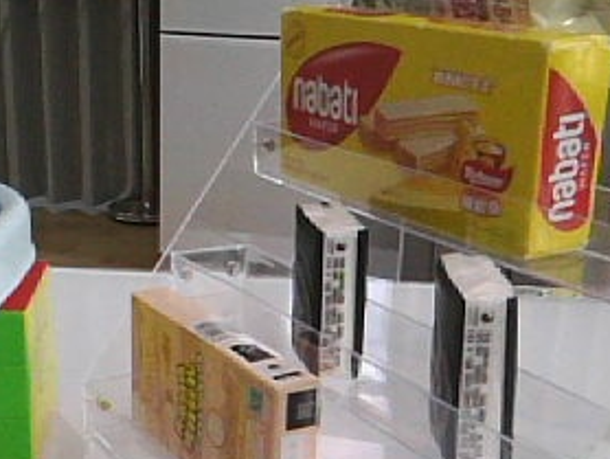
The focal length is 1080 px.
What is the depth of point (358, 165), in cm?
54.5
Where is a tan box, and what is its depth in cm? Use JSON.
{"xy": [227, 405], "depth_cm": 51.6}
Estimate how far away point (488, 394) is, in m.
0.416
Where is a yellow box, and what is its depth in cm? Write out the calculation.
Location: (450, 126)
Opposite edges: (429, 228), (450, 20)
Size in the image = √((450 - 429)² + (228 - 20)²) = 209 px
True size ≈ 9.2 cm
Distance from the camera = focal length × true size / size in the image = 1080 × 9.2 / 209 = 47.5 cm
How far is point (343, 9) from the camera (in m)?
0.563
